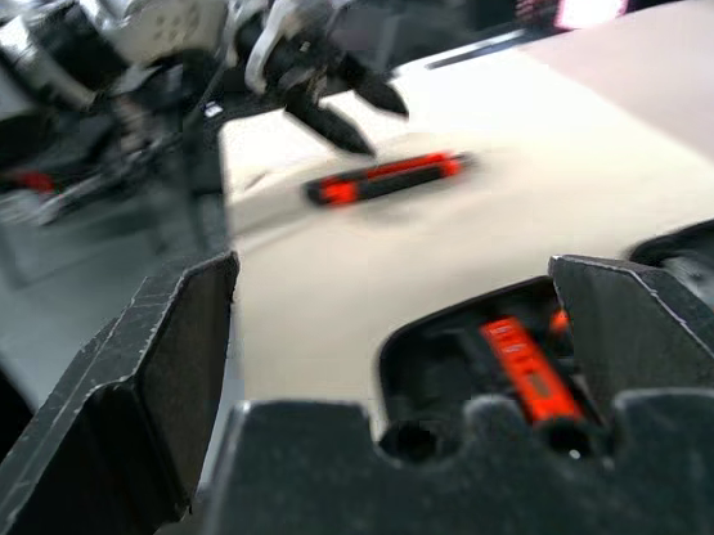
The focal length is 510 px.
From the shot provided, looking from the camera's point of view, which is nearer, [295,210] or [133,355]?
[133,355]

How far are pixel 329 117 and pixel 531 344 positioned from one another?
0.239m

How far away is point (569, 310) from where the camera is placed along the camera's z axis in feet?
0.322

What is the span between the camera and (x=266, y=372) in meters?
0.301

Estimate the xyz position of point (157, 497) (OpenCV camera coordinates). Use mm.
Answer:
(-25, 29, 66)

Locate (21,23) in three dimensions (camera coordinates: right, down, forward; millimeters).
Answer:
(-217, -158, 325)

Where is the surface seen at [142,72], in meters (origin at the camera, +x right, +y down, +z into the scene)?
(-0.153, -0.139, 0.360)

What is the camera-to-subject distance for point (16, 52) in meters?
0.321

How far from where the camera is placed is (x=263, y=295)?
36.0 cm

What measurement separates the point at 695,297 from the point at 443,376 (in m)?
0.202

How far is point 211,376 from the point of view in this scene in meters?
0.082

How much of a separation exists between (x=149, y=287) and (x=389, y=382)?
20.9 centimetres

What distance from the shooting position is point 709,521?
0.133ft

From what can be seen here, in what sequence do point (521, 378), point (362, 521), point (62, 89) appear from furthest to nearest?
point (62, 89), point (521, 378), point (362, 521)

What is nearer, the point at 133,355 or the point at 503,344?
the point at 133,355

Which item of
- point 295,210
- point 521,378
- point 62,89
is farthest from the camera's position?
point 295,210

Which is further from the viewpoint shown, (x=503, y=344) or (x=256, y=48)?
(x=256, y=48)

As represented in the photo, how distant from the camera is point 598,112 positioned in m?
0.509

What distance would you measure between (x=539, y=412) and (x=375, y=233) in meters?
0.200

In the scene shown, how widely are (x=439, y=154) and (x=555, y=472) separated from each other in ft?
1.401

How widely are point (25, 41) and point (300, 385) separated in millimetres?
278

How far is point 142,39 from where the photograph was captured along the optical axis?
0.335 meters

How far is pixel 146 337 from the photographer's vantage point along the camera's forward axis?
0.064 m
